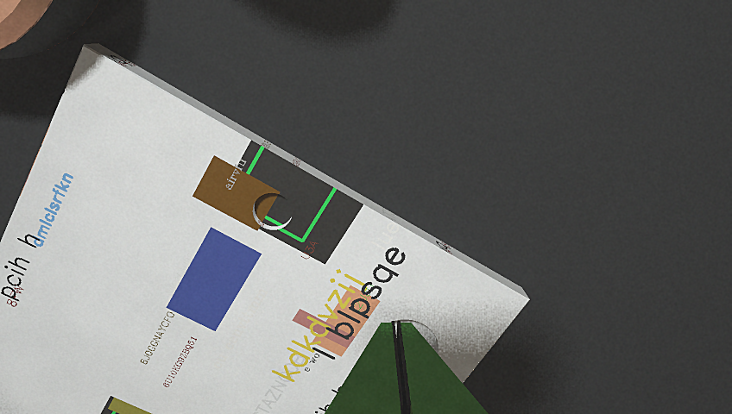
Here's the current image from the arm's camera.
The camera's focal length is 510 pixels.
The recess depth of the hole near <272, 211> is 0.3 cm.
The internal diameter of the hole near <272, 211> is 1.4 cm.
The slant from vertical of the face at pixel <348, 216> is 90°.
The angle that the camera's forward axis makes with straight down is 19°.
